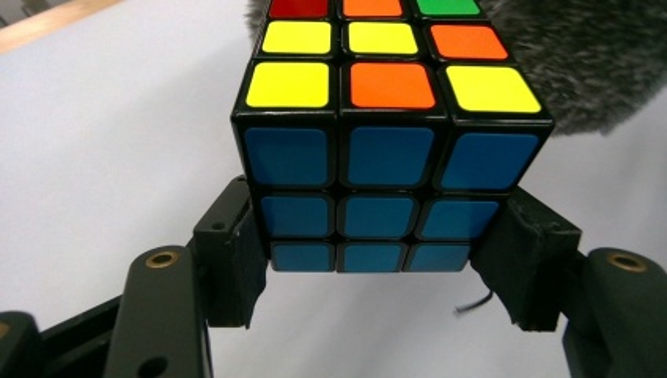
Between point <339, 24> and point <73, 57>, which is nearer the lens? Reply in plain English.
Comparing point <73, 57> and point <339, 24>, the smaller distance from the camera belongs to point <339, 24>.
Distance of point <283, 52> from the lens? Reply in plain English.
Seen from the camera, point <283, 52> lies at a depth of 75 mm.
I'm wondering how far point <73, 57> is from point <534, 232>. Reply in plain English.
As the crow flies, point <534, 232> to point <73, 57> is 356 mm.
Quick one: point <496, 70> nearer the lens than point <307, 306>? Reply YES or NO.
YES
How far away from the viewer does point <563, 150> sit? Reply in plain English.
Point <563, 150> lies at roughly 228 mm from the camera.
